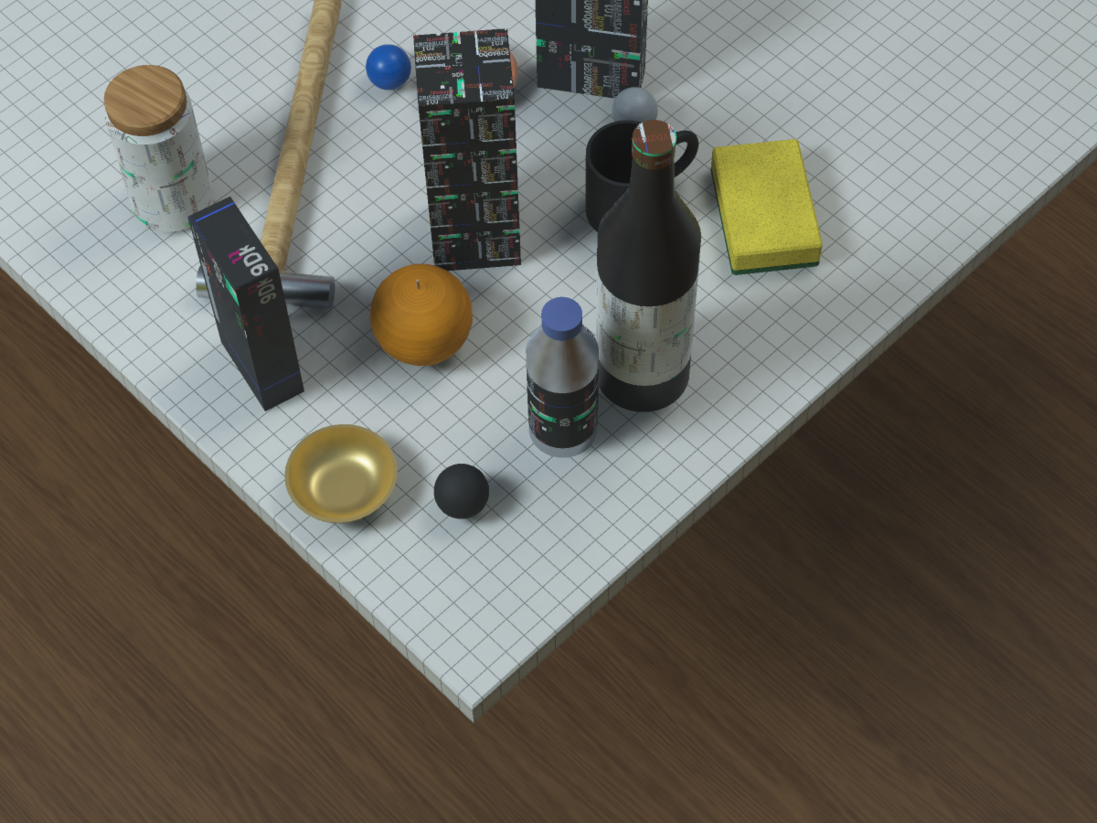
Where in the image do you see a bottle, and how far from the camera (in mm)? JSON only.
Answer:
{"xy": [562, 380], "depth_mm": 1550}

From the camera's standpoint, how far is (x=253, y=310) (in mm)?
1557

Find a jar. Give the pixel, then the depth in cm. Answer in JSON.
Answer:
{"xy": [157, 146], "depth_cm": 166.2}

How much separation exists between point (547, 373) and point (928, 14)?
57.9cm

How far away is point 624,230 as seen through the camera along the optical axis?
58.86 inches

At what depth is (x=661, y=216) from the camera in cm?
148.0

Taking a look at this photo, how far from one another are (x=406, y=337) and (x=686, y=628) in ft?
2.731

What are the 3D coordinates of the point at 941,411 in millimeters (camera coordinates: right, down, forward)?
(471, -1, 2512)

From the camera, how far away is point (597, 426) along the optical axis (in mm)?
1654

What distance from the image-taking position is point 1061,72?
1.844m

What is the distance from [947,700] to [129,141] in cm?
114.9

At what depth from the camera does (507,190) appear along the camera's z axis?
1654 millimetres

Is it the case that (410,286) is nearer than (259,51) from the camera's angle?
Yes

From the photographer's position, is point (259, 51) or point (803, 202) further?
point (259, 51)

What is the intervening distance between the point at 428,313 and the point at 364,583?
217mm

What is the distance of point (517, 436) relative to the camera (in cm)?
165.8

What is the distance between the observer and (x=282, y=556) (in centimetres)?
242.1

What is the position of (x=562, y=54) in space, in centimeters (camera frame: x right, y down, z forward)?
(1.2, -30.6, 179.7)
